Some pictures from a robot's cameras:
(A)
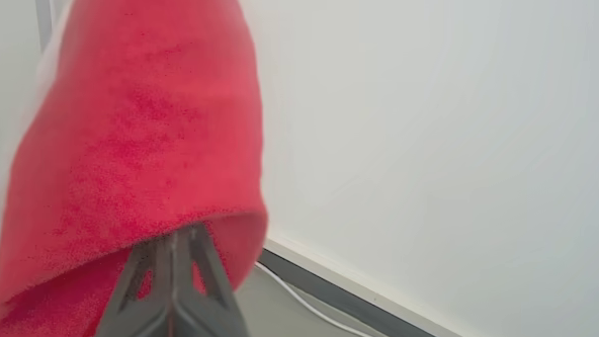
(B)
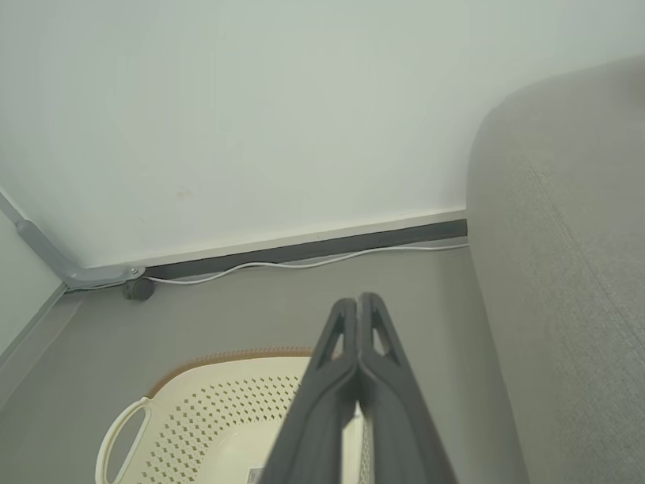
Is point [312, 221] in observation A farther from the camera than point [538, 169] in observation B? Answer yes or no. yes
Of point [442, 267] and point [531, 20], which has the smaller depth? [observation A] point [531, 20]
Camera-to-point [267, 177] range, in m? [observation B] 0.814 meters
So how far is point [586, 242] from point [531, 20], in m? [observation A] 0.247 meters
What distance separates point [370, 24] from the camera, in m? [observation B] 0.618 meters
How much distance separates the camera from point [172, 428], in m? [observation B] 0.529 meters
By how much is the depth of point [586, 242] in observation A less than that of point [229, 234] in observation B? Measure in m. 0.301 meters
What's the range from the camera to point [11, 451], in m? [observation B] 0.716 meters
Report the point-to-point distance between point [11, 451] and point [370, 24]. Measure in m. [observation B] 0.978 meters
